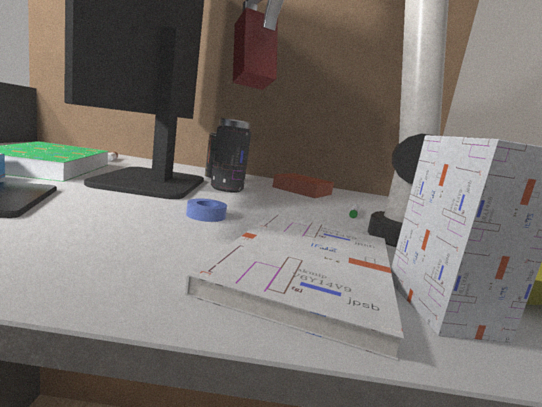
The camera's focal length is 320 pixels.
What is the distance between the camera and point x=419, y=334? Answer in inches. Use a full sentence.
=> Point x=419, y=334 has a depth from the camera of 10.0 in.
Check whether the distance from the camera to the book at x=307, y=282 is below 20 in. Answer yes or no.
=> yes
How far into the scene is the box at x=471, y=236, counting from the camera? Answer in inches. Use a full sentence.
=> The box at x=471, y=236 sits 9.3 in from the camera.
